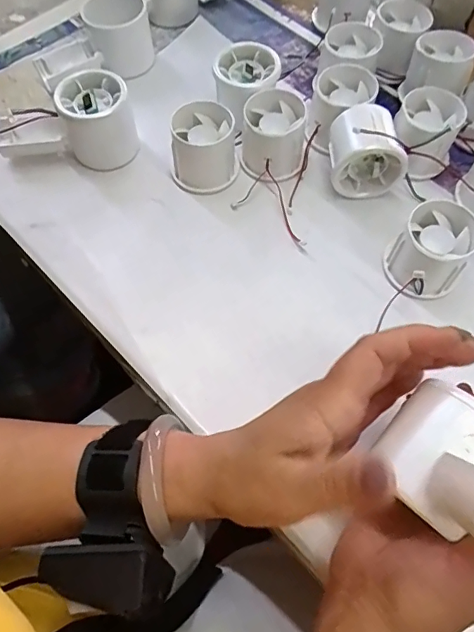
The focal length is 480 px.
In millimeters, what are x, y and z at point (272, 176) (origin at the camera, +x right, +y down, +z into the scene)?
(30, -118, 406)

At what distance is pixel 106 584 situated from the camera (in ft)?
0.79

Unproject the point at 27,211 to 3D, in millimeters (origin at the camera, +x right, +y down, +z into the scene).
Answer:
(-174, -87, 396)

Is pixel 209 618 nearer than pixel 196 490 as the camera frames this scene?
No

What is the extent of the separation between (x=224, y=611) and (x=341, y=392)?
29.2 centimetres

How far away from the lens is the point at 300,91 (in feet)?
1.53

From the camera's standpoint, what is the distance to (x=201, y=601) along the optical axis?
1.349 ft

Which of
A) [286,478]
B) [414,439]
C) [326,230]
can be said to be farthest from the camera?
[326,230]

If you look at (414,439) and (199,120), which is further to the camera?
(199,120)

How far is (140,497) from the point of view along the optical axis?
0.25 metres

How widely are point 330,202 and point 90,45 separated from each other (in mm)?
274

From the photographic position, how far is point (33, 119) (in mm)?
392

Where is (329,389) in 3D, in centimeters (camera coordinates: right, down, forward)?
(4.4, 3.6, 22.9)

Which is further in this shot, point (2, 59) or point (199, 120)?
point (2, 59)

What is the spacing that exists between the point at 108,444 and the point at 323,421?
123mm

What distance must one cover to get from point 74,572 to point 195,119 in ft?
1.10

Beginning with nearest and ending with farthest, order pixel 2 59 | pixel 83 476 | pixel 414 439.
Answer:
pixel 414 439 < pixel 83 476 < pixel 2 59

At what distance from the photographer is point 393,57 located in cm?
45.0

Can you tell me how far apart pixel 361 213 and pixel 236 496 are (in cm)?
26.1

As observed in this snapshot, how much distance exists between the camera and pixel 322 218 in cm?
39.4

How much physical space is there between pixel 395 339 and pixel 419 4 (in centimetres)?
38.2

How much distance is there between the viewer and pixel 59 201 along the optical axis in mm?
409

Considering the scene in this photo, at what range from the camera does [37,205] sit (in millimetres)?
401
